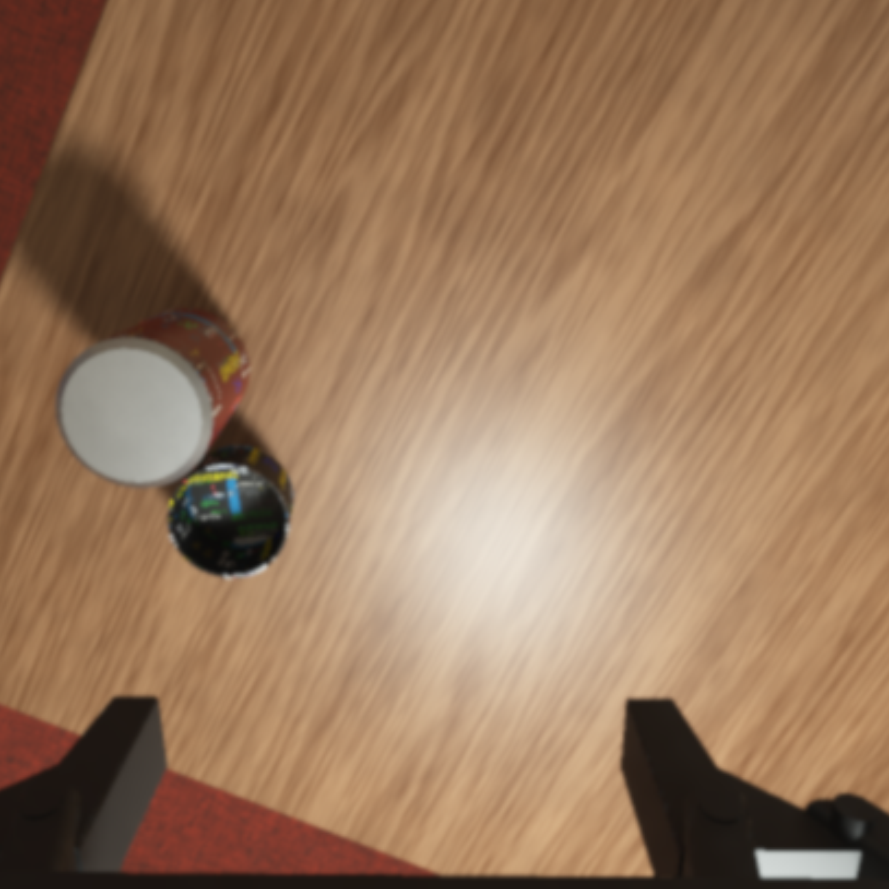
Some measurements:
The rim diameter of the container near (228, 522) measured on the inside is 6.3 cm.
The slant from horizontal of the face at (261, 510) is 0°.
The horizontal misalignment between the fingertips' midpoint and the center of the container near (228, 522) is 11.9 cm.
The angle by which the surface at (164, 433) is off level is 0°.
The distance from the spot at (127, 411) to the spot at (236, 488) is 14.2 cm.
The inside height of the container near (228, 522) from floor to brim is 4.2 cm.
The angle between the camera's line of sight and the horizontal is 74°.
